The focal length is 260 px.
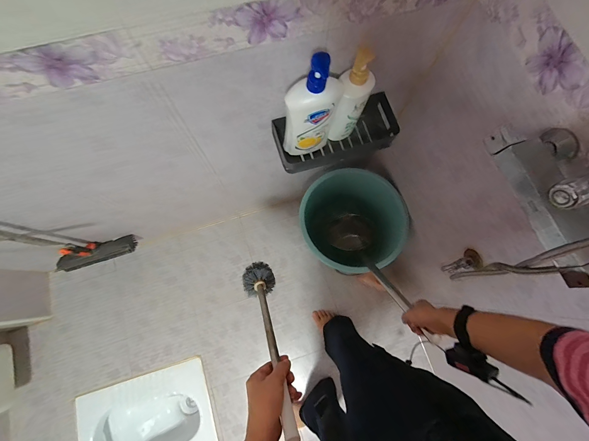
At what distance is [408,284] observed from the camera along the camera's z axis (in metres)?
1.109

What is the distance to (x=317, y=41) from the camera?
469mm

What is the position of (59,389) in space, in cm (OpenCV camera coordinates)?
(-88.2, 63.4, 99.3)

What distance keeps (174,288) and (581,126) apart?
1281 mm

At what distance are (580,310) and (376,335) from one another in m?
0.766

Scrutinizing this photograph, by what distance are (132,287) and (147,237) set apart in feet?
0.742

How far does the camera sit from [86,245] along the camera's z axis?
95.7 centimetres

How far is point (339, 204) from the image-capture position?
42.30 inches

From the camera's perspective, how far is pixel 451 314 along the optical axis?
48.1cm

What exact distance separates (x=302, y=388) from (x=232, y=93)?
1.128m

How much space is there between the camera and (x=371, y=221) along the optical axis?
1.030 m

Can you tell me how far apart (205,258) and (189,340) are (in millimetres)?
340

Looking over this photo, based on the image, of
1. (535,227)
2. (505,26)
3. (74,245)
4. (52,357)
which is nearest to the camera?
(535,227)

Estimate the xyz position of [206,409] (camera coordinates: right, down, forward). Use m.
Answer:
(-0.349, 0.753, 1.052)

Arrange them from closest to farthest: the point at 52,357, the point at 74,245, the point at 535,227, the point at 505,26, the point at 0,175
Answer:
the point at 535,227, the point at 505,26, the point at 0,175, the point at 74,245, the point at 52,357

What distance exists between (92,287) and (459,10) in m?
1.520

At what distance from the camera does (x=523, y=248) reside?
0.545 metres

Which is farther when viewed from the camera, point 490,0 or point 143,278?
point 143,278

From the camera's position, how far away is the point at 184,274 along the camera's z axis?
3.799 feet

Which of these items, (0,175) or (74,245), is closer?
(0,175)

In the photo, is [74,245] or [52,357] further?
[52,357]

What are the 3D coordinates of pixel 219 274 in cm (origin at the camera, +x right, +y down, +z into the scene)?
(-33.7, 24.0, 118.3)

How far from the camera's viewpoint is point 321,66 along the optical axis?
420 millimetres
